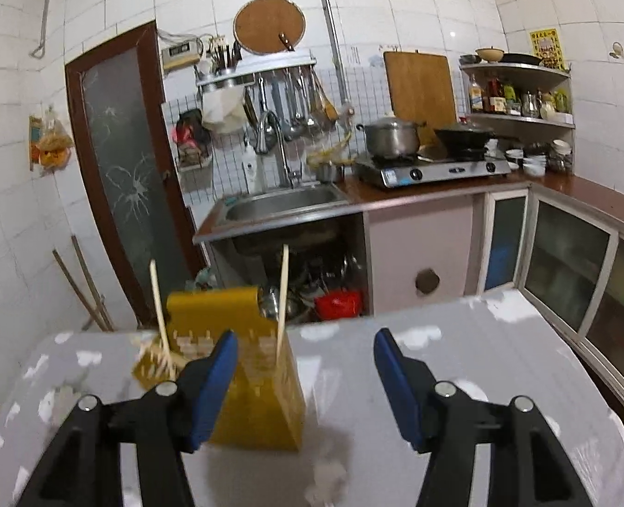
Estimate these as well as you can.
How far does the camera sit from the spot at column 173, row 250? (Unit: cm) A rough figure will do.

156 centimetres.

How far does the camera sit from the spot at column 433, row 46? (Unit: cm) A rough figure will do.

126 centimetres.

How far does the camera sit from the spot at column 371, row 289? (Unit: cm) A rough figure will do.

118 centimetres.

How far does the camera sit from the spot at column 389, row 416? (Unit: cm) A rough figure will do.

28 centimetres.

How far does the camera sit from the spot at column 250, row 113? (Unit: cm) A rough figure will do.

125 centimetres.

